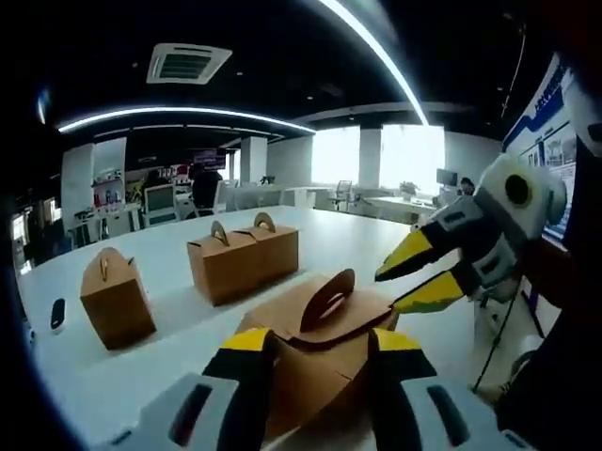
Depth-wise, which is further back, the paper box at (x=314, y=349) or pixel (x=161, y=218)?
Pixel (x=161, y=218).
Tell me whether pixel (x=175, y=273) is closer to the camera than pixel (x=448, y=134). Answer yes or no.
Yes.
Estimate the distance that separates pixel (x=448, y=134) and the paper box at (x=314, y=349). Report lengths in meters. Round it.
5.03 metres.
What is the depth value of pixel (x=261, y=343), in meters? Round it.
0.09 metres.
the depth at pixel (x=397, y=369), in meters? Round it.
0.07 metres.
